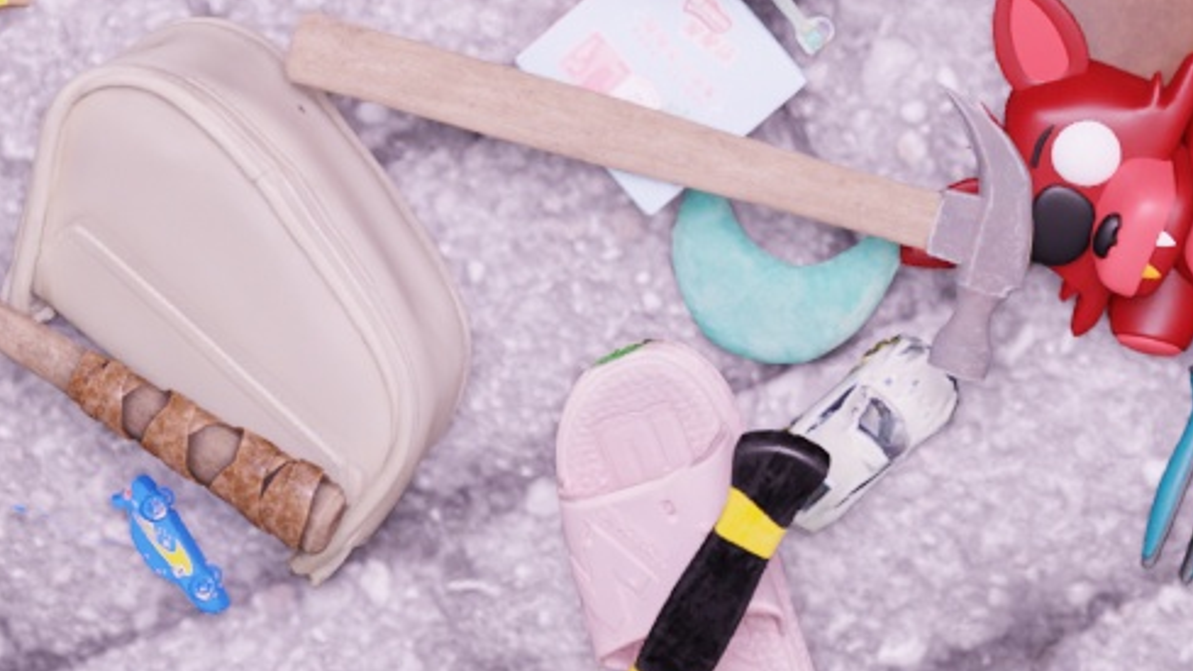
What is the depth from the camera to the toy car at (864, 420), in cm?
104.1
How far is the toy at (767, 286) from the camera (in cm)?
103.8
